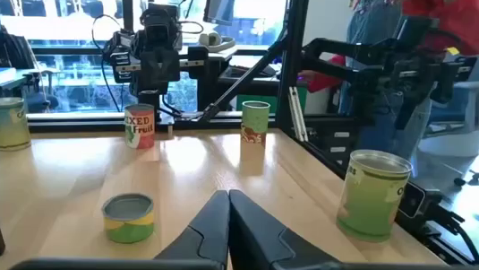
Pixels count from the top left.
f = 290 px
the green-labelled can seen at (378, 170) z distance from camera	13.1 in
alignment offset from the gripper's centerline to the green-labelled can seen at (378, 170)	right 7.8 in; down 3.1 in
